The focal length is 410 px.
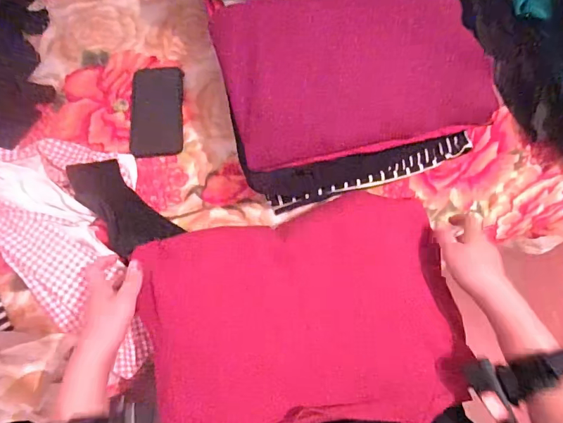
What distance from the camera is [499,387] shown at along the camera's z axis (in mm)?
403

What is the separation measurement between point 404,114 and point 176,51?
42.6cm

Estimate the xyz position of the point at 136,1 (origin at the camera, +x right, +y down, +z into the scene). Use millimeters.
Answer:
(-271, -391, 792)

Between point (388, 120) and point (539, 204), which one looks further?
point (539, 204)

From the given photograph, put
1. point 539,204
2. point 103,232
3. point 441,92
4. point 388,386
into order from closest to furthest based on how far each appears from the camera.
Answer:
point 388,386 < point 441,92 < point 103,232 < point 539,204

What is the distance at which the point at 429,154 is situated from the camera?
0.574 meters

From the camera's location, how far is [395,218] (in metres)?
0.549

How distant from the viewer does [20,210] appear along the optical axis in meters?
0.564

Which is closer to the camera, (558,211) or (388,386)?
(388,386)

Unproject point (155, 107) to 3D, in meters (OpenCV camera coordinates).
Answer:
(-0.202, -0.166, 0.672)

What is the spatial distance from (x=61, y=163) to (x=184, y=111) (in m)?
0.198

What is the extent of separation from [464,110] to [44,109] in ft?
2.079

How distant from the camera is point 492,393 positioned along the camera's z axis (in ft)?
1.329

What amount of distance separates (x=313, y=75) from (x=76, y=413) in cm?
45.4

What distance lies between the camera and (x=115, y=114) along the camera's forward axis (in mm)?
664

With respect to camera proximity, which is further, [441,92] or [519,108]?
[519,108]

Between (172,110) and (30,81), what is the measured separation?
25.0 centimetres

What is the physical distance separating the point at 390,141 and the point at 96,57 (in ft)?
1.751

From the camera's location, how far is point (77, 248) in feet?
1.808

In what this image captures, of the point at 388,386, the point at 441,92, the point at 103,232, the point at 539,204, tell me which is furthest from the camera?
the point at 539,204

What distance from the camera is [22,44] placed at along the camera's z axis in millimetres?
694

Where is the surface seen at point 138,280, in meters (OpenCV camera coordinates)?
(-0.169, 0.081, 0.487)

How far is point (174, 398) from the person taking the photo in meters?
0.435
